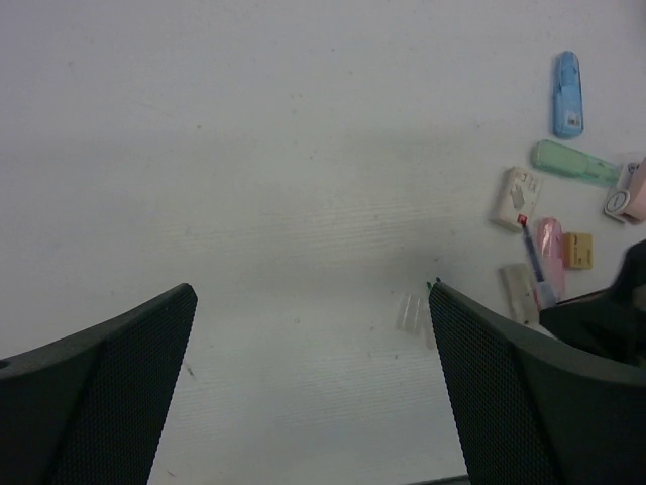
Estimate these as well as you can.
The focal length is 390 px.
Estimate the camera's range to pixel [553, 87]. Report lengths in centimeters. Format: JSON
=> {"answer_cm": 38.1}
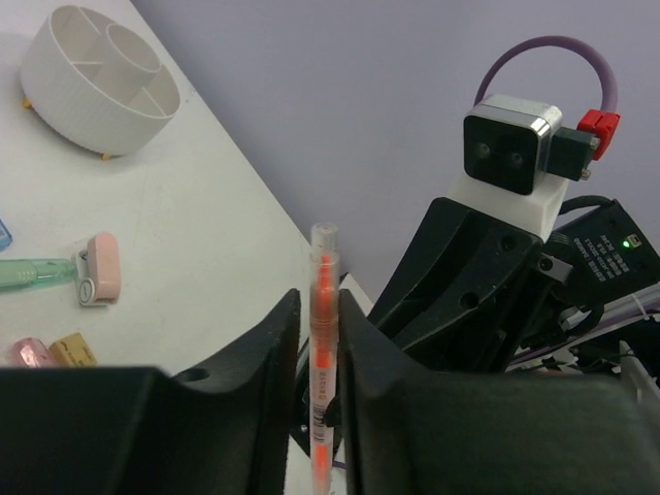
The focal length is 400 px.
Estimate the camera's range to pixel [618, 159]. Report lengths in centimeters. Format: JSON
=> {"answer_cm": 62.5}
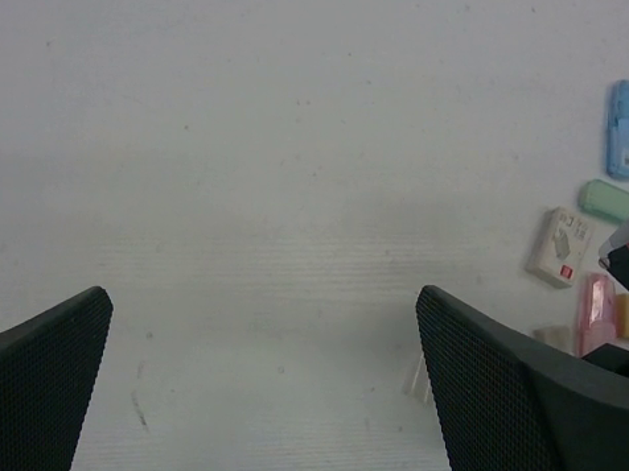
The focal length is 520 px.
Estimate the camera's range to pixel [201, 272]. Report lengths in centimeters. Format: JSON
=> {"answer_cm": 35.7}
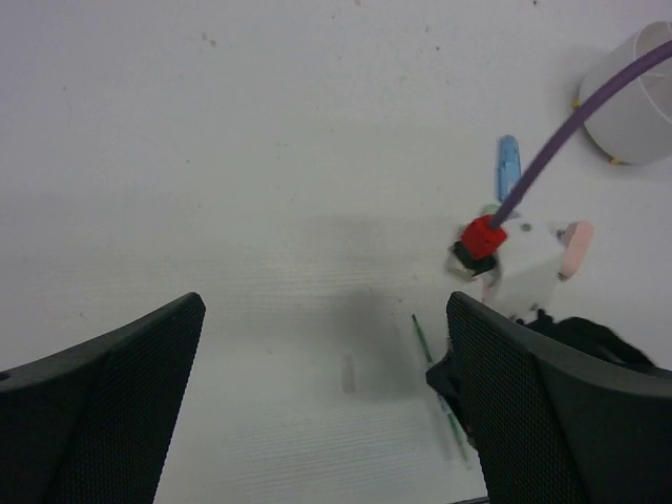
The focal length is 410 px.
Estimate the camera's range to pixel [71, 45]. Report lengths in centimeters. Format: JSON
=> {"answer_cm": 37.2}
